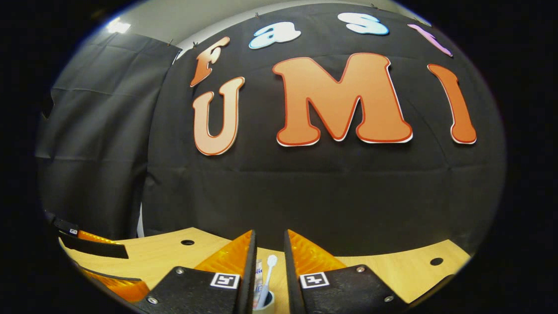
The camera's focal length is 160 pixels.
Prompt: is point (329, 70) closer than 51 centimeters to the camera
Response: Yes

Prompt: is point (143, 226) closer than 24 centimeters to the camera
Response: No

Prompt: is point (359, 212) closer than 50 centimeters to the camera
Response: Yes

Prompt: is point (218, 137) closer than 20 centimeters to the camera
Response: No

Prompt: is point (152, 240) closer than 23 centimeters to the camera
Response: No

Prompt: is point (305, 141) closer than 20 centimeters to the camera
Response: No

